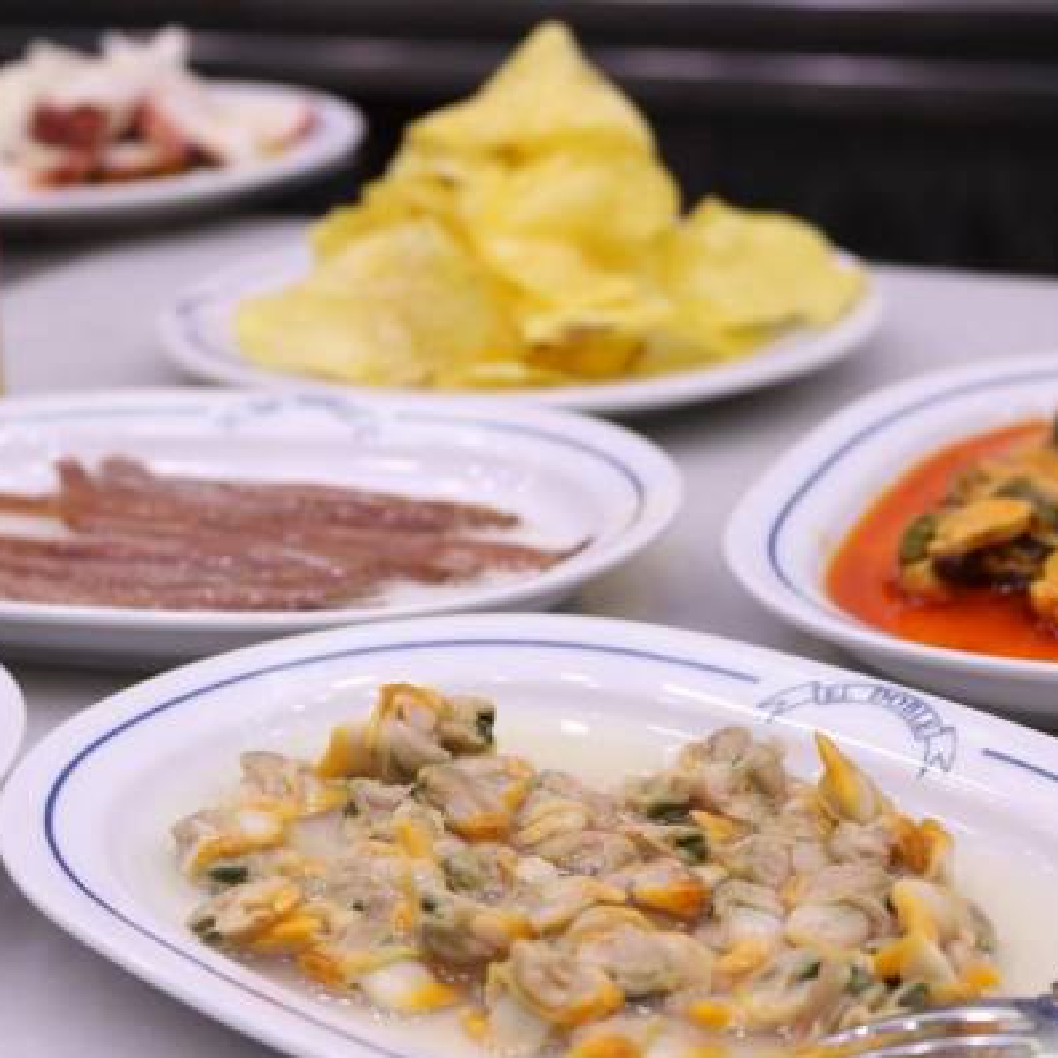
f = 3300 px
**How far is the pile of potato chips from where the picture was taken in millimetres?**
905 mm from the camera.

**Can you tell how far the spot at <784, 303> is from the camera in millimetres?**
939 mm, roughly.

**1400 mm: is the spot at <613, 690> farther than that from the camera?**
nope

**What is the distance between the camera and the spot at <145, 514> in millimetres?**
Maybe 800 mm.

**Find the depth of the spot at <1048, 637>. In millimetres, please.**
Its depth is about 706 mm.

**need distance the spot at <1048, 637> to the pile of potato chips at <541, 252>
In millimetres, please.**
Approximately 245 mm.

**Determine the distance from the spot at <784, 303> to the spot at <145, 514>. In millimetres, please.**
About 232 mm.

